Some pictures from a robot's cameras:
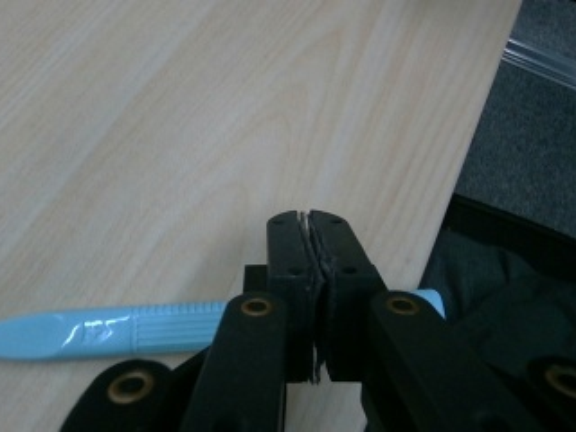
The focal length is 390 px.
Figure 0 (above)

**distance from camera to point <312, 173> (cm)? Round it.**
13cm

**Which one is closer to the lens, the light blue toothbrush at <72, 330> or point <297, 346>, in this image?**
Point <297, 346>

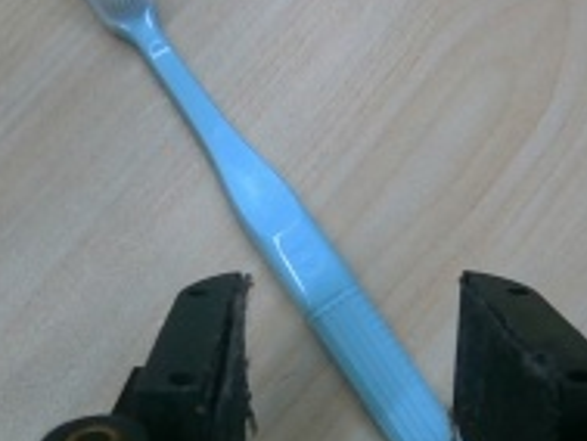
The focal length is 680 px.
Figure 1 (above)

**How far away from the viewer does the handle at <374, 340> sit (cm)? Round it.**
13cm

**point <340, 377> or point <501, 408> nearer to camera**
Point <501, 408>

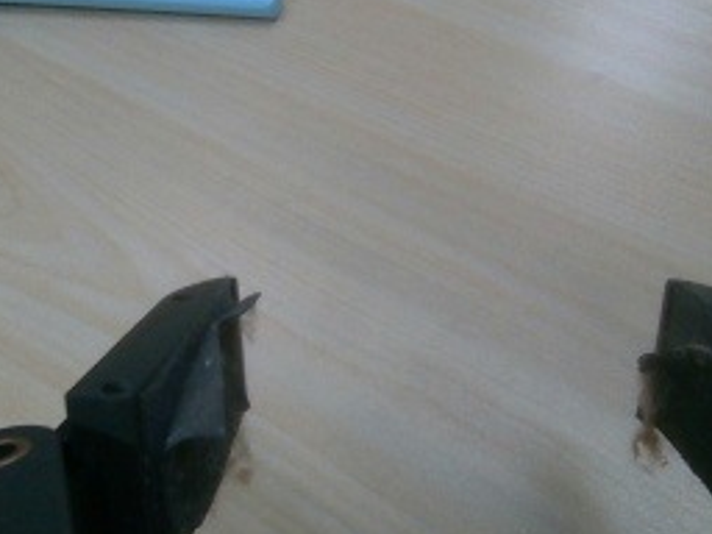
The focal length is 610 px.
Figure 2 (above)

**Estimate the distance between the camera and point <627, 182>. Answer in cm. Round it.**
16cm

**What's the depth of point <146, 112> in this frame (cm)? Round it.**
18cm

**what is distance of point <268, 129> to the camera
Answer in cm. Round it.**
18cm

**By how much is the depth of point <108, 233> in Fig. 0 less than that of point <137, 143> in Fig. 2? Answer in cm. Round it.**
6cm

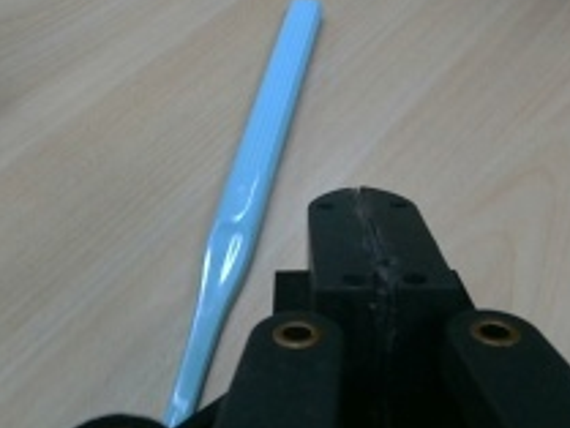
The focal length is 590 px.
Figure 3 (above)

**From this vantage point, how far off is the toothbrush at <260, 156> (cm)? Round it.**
17cm

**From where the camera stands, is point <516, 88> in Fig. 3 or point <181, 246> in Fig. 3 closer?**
Point <181, 246> in Fig. 3

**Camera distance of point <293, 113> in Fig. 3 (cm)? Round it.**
19cm

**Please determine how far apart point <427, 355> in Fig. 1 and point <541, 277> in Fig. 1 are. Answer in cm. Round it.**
3cm

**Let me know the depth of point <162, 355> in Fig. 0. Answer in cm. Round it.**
9cm

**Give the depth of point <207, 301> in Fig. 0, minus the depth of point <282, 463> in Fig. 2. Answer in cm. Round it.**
-2cm

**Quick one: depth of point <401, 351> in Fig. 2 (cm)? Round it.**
14cm

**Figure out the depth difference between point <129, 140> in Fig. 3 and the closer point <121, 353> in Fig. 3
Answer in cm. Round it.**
4cm

